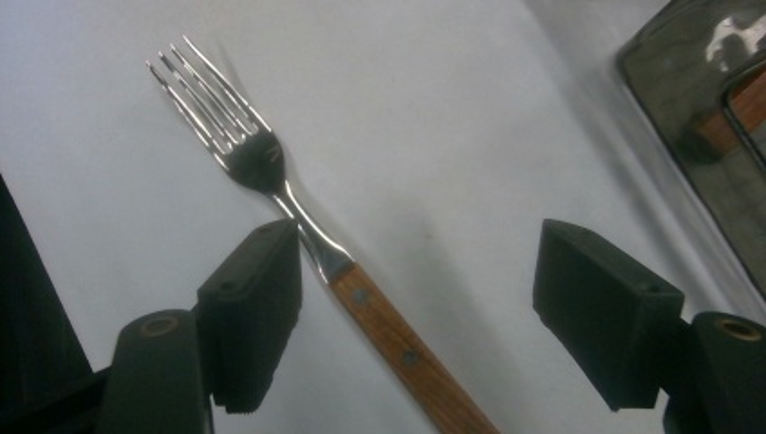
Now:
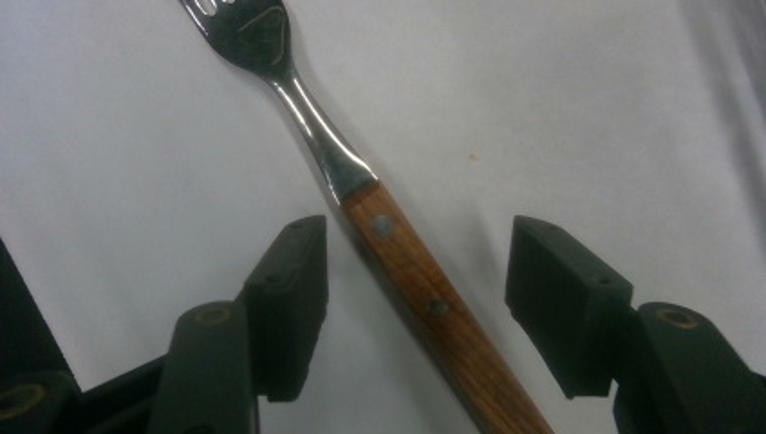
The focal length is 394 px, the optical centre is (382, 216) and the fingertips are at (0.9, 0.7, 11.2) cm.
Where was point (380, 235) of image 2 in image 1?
[359, 304]
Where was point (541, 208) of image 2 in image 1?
[488, 270]
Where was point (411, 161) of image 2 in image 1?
[380, 244]
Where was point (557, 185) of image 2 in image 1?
[498, 251]
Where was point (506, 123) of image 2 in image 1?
[452, 208]
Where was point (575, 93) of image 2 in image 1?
[502, 179]
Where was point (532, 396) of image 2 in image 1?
[499, 428]
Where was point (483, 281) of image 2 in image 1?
[448, 333]
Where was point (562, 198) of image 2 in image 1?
[504, 260]
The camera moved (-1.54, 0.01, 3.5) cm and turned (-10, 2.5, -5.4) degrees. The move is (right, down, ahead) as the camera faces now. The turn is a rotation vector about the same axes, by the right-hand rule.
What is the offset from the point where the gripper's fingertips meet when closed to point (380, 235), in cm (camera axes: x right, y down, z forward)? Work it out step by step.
Match in image 1: (359, 304)
Lens distortion: small
Corrected for the turn = (359, 304) rotated by (10, -2.5, 5.4) degrees = (338, 231)
Shift in x = 338 - 380 = -42 px
Pixels from centre = 338 - 382 = -44 px
Depth = (focal length * move right - pixels from centre * move ahead) / shift = (394 * (-1.54) - (-44) * 3.5) / (-42) = (-606.76 - (-154)) / (-42) = -452.76 / (-42) = 10.8 cm
Right of the camera = (x - centre x) * depth / focal length = (380 - 382) * 10.8 / 394 = -0.1 cm
Down from the camera = (y - centre y) * depth / focal length = (235 - 216) * 10.8 / 394 = 0.5 cm
Offset = (right, down, depth) - fingertips = (-0.1, 0.5, 10.8) - (0.9, 0.7, 11.2) = (-1.0, -0.2, -0.4) cm
Between the fingers? yes
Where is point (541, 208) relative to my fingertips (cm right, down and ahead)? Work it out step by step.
Match in image 1: (488, 270)
Lens distortion: small
Corrected for the turn = (488, 270) rotated by (10, -2.5, 5.4) degrees = (467, 209)
Shift in x = 467 - 541 = -74 px
Pixels from centre = 467 - 382 = 85 px
Depth = (focal length * move right - pixels from centre * move ahead) / shift = (394 * (-1.54) - 85 * 3.5) / (-74) = (-606.76 - 297.5) / (-74) = -904.26 / (-74) = 12.2 cm
Right of the camera = (x - centre x) * depth / focal length = (541 - 382) * 12.2 / 394 = 4.9 cm
Down from the camera = (y - centre y) * depth / focal length = (208 - 216) * 12.2 / 394 = -0.2 cm
Offset = (right, down, depth) - fingertips = (4.9, -0.2, 12.2) - (0.9, 0.7, 11.2) = (4.0, -0.9, 1.0) cm
Between the fingers? maybe
